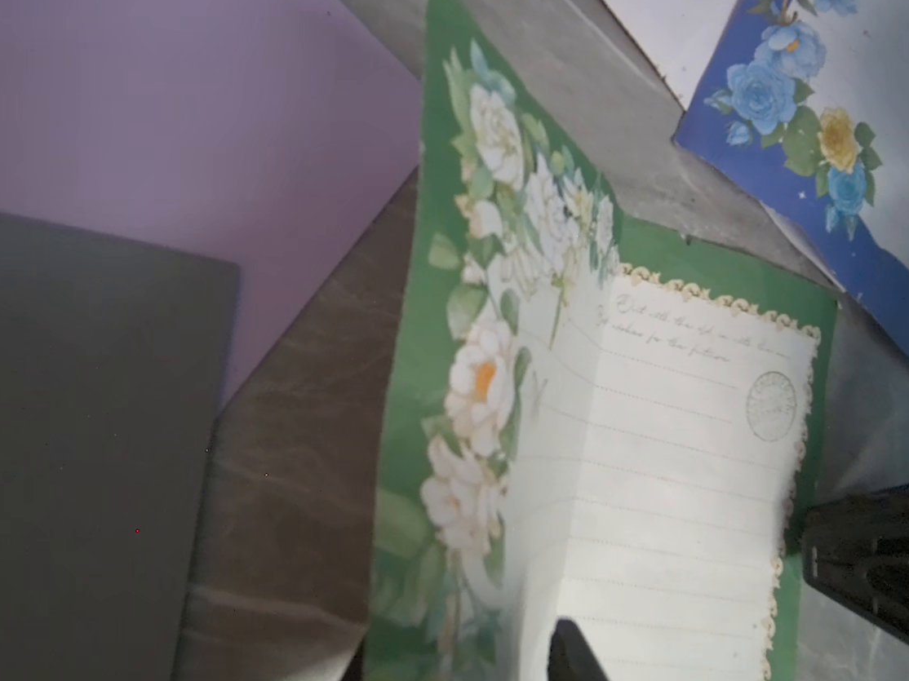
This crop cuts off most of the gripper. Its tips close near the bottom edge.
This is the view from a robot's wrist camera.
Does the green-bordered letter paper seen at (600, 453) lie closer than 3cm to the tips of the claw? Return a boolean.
False

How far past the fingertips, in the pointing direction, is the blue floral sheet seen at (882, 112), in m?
0.132

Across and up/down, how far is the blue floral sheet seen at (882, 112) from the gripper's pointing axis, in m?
right: 0.135 / up: 0.069

